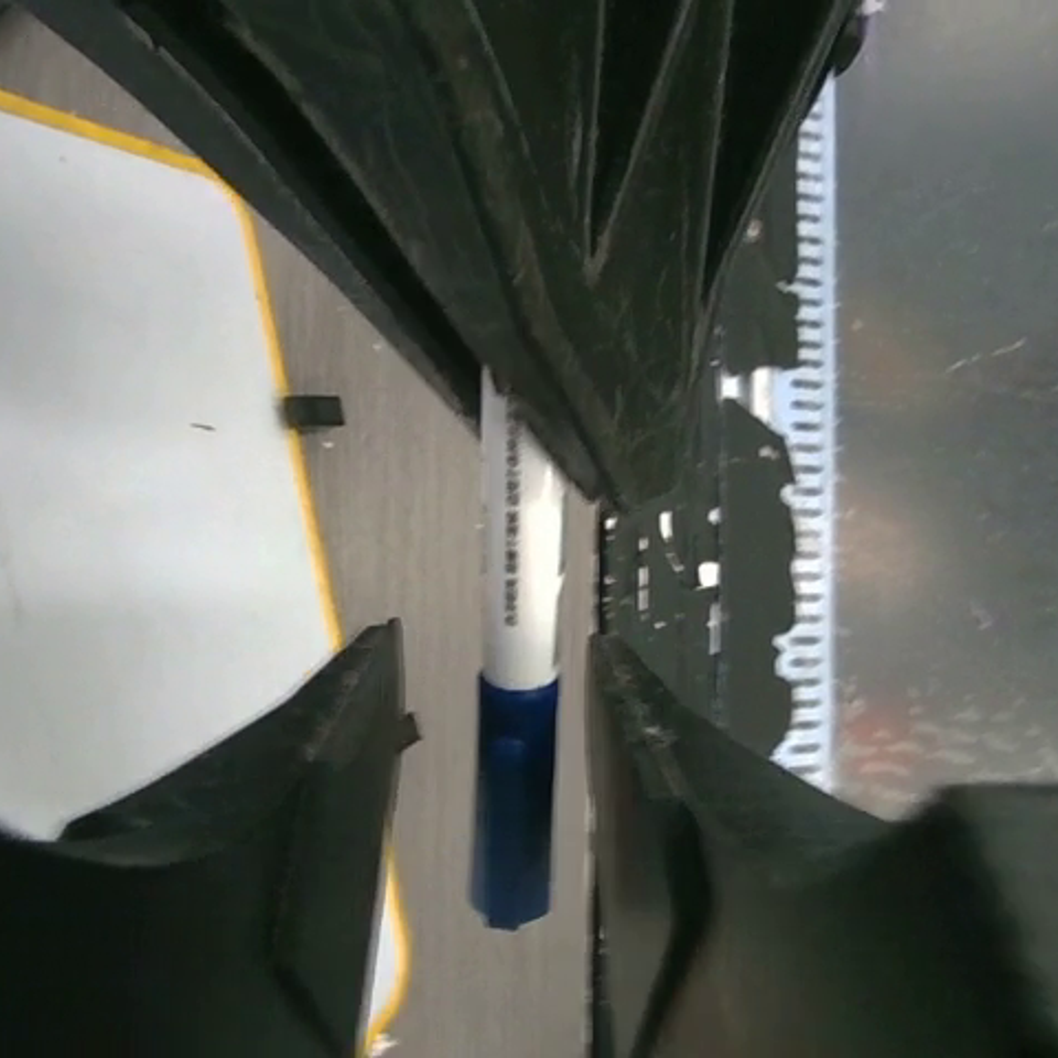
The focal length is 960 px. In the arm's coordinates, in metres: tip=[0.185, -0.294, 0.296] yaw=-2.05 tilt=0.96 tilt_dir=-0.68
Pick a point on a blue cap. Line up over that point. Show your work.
Blue cap: pixel (514, 792)
Where the gripper would land: (488, 649)
Error right in the picture ≈ -0.003 m
Error up in the picture ≈ -0.016 m
Picture right, in the arm's axes = (cos(yaw), sin(yaw)) = (cos(-2.05), sin(-2.05)) = (-0.461, -0.887)
Picture up, in the arm's axes = (-sin(yaw), cos(yaw)) = (0.887, -0.461)
Move = error right × picture right + error up × picture up = -0.003 × (-0.461, -0.887) + (-0.016) × (0.887, -0.461) = (-0.013, 0.010) m
New position = tip + move = (0.185, -0.294) + (-0.013, 0.010) = (0.172, -0.284) m
Distance to move = √((-0.013)² + 0.010²) = 0.016 m
Lined up to begin with (within 0.02 m)? 0.016 < 0.02, so yes
